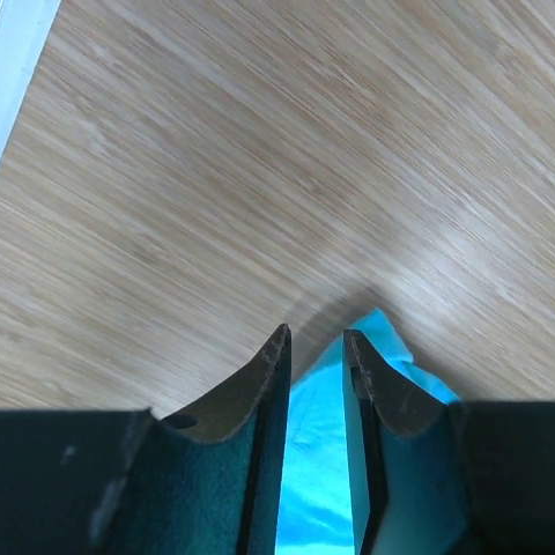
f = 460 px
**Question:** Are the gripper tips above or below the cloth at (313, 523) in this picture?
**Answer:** Above.

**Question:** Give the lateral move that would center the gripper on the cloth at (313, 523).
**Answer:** 0.5 centimetres to the left.

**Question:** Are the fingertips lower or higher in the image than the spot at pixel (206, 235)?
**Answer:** Lower.

